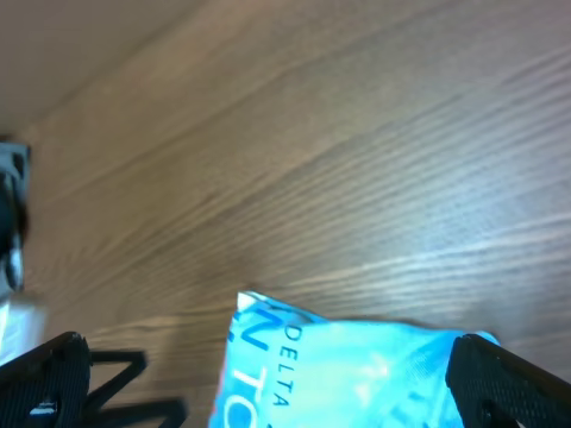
camera-to-point at (430, 362) distance - 29.7 centimetres.
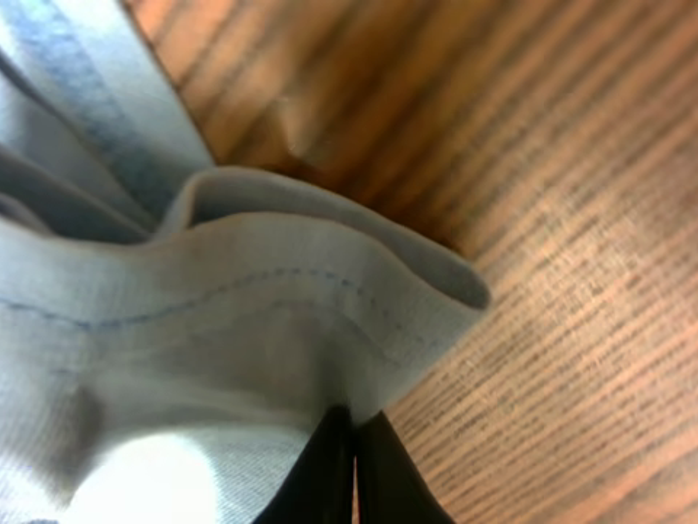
camera-to-point at (537, 453) distance - 9.6 centimetres.
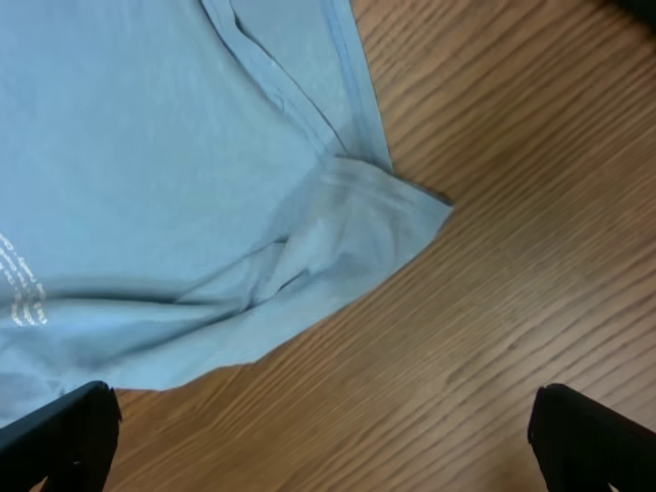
camera-to-point at (577, 328) distance - 27.2 centimetres.
